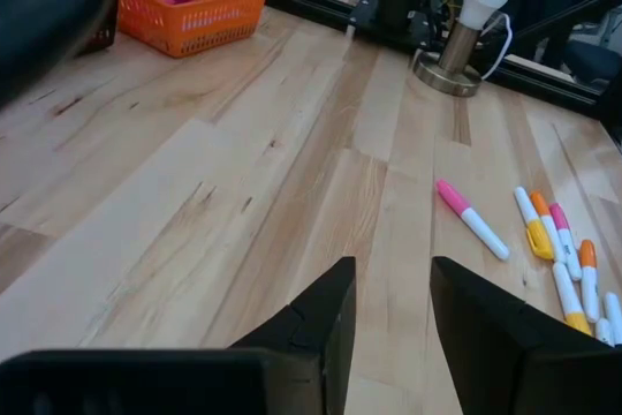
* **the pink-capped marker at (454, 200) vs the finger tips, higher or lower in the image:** higher
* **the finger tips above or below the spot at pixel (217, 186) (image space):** below
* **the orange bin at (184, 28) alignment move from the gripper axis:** 0.186 metres left and 0.100 metres up
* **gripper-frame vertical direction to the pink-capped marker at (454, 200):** down
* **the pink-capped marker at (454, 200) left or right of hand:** right
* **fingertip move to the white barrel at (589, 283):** 0.166 metres right, 0.096 metres down and 0.156 metres forward
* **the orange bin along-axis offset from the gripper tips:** 0.304 metres
